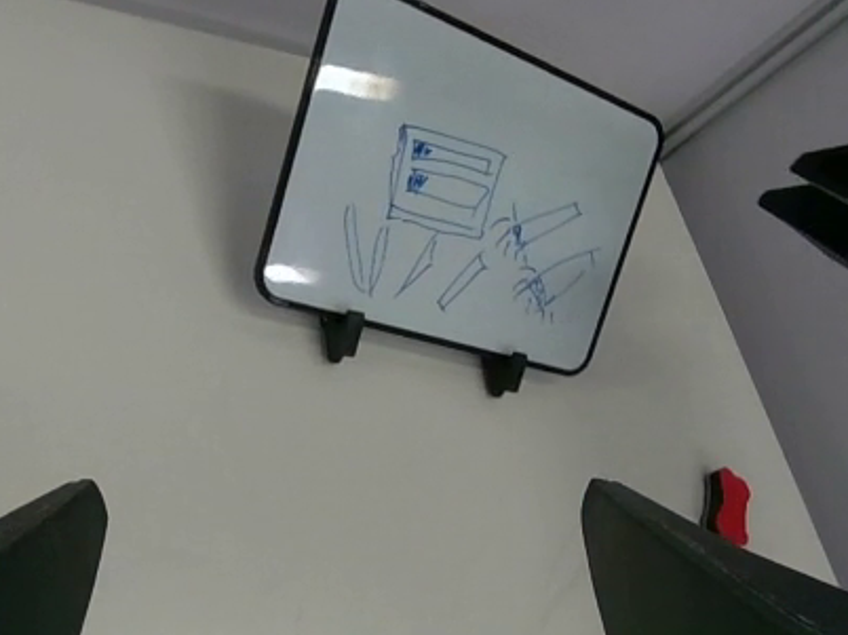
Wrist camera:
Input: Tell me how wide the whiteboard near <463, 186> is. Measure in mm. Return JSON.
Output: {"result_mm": 202}
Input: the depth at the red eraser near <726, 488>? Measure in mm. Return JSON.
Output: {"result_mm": 734}
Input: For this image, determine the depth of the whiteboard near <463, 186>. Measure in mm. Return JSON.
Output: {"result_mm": 570}
